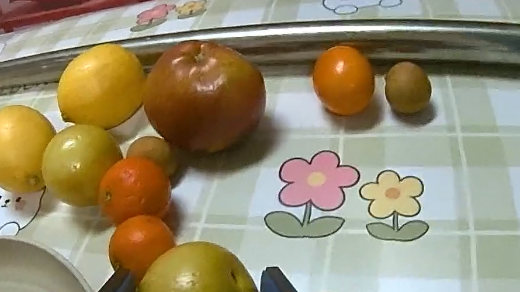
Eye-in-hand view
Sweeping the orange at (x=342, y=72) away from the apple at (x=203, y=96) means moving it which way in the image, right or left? right
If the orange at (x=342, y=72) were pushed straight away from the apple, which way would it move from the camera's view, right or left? right
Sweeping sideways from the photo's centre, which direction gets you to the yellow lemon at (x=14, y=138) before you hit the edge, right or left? left
